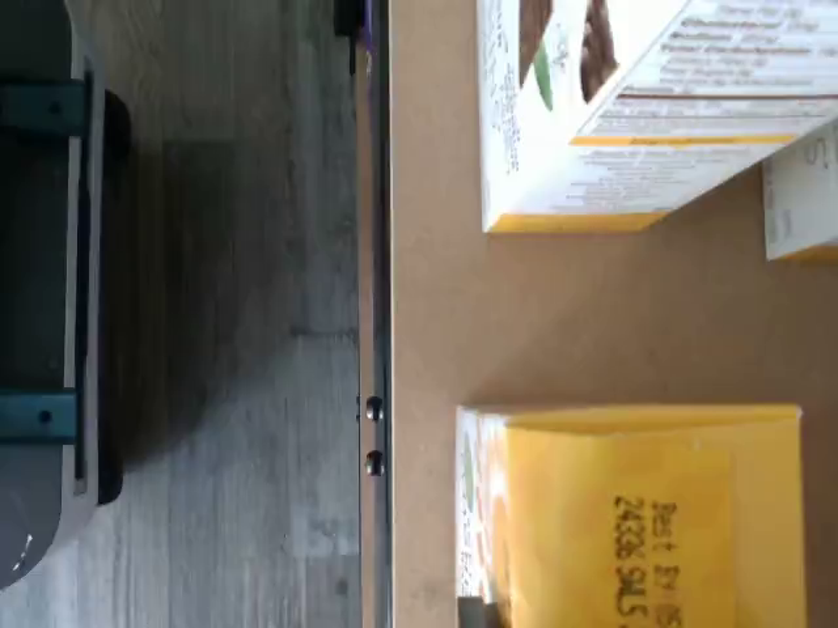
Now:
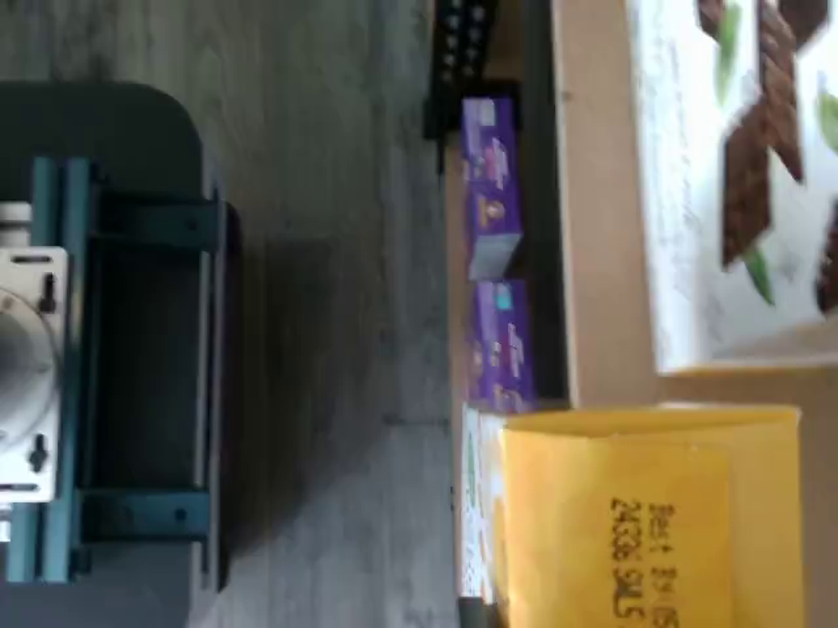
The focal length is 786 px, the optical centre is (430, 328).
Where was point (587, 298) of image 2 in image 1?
[410, 146]
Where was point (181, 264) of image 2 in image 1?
[47, 150]
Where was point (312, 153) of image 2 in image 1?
[214, 46]
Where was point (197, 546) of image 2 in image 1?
[69, 450]
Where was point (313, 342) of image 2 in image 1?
[215, 249]
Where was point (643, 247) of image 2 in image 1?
[475, 91]
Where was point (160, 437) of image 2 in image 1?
[26, 336]
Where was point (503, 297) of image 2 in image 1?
hidden
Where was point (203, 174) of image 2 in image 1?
[71, 51]
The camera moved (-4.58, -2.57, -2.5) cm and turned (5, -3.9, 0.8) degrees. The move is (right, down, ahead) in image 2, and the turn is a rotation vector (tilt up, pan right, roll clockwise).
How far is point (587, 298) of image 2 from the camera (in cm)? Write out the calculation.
Match in image 1: (410, 146)
Lens distortion: small
Without the rotation = (410, 146) rotated by (-5, 3.9, -0.8) degrees = (461, 217)
Disparity in x = 461 - 587 = -126 px
Pixels from centre = 461 - 430 = 31 px
Depth = (focal length · move right - pixels from centre · move ahead) / disparity = (786 · (-4.58) - 31 · (-2.5)) / (-126) = (-3599.88 - (-77.5)) / (-126) = -3522.38 / (-126) = 28.0 cm
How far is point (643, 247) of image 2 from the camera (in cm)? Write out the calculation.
Match in image 1: (475, 91)
Lens distortion: small
Without the rotation = (475, 91) rotated by (-5, 3.9, -0.8) degrees = (525, 162)
Disparity in x = 525 - 643 = -118 px
Pixels from centre = 525 - 430 = 95 px
Depth = (focal length · move right - pixels from centre · move ahead) / disparity = (786 · (-4.58) - 95 · (-2.5)) / (-118) = (-3599.88 - (-237.5)) / (-118) = -3362.38 / (-118) = 28.5 cm
